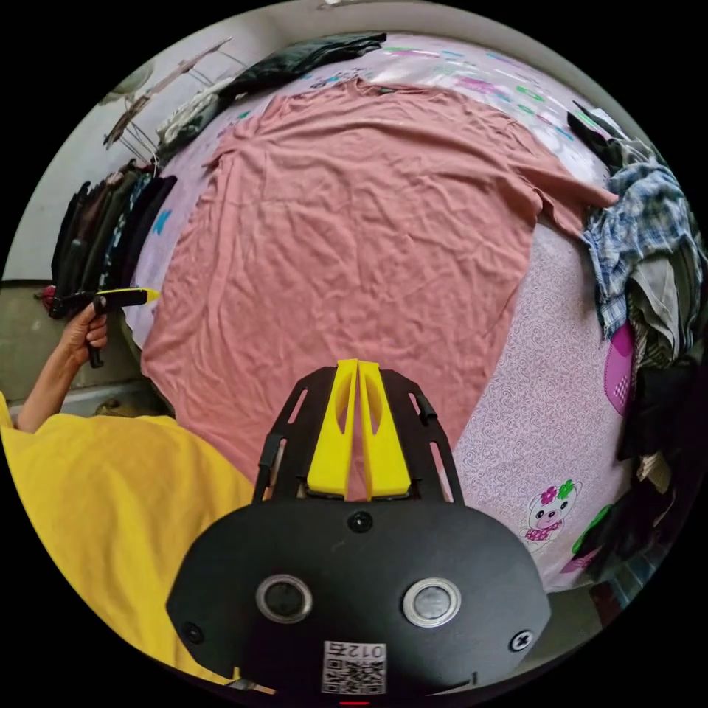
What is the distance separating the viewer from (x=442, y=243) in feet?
0.55

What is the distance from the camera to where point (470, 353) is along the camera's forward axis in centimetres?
17.0

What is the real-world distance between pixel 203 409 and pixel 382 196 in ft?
1.11

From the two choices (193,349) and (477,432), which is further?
(193,349)

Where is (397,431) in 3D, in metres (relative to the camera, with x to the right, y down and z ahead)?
(0.016, 0.027, 0.076)

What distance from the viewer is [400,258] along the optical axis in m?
0.18

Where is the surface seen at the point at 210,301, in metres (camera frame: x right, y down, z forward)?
(-0.187, -0.076, 0.221)

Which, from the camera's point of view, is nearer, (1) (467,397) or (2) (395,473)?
(2) (395,473)

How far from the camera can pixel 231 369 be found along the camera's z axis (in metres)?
0.22

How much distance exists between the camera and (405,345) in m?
0.18

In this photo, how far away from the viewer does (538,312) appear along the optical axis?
153mm

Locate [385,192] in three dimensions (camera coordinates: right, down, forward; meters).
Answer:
(0.031, -0.175, 0.174)

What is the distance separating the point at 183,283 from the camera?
24.8 cm

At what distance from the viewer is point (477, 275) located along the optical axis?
16.3cm

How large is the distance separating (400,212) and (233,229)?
21.8 centimetres

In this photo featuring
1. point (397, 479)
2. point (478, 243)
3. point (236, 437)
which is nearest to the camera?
point (397, 479)

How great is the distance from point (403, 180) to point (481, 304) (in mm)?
156

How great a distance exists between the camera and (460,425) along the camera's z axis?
0.17m

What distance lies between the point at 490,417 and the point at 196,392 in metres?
0.35

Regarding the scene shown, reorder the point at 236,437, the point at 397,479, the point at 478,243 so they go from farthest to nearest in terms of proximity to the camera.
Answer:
1. the point at 236,437
2. the point at 478,243
3. the point at 397,479

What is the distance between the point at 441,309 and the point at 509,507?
0.24 meters

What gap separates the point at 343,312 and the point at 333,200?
0.421 feet

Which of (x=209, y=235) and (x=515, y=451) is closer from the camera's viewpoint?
(x=515, y=451)
